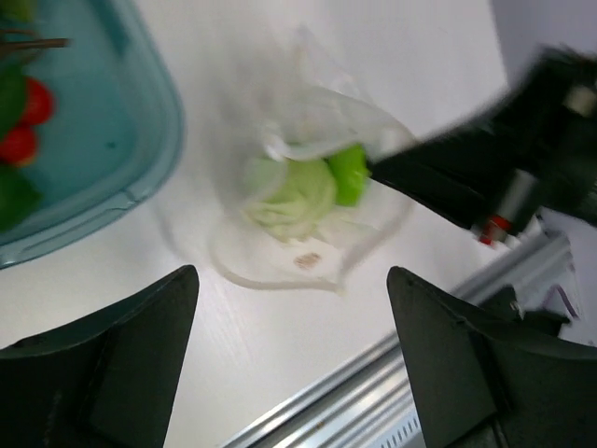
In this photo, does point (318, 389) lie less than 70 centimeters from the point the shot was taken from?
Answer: yes
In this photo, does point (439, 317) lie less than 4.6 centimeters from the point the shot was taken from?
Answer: no
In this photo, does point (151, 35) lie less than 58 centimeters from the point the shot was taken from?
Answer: yes
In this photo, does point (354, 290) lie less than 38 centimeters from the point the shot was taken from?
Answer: no
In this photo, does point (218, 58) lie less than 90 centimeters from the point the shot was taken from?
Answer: yes
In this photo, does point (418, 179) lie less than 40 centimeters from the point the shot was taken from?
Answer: yes
